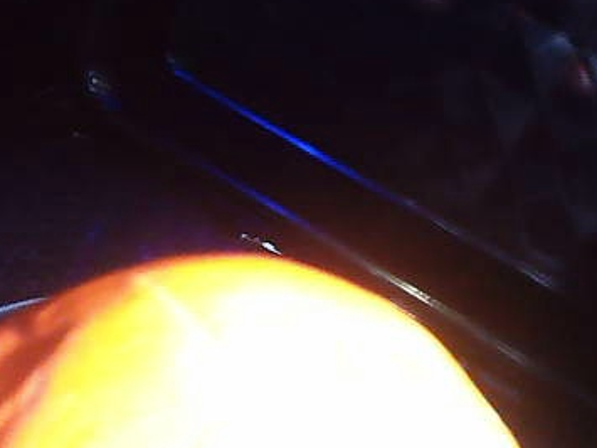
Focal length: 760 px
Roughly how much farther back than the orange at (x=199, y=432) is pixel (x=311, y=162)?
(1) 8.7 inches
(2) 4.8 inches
(1)
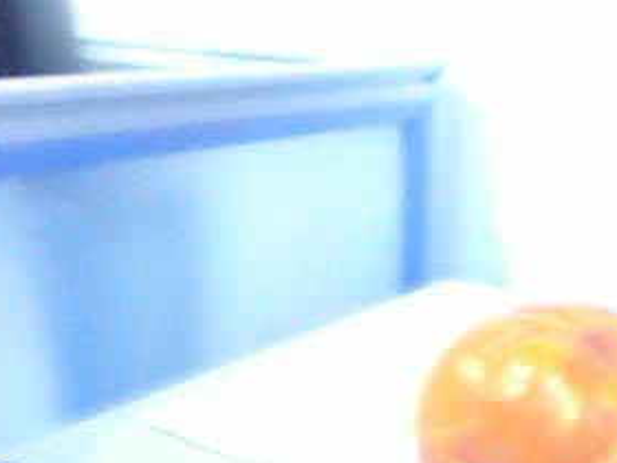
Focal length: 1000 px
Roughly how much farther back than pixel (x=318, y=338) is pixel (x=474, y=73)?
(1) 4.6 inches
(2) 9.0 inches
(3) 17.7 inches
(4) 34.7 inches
(3)
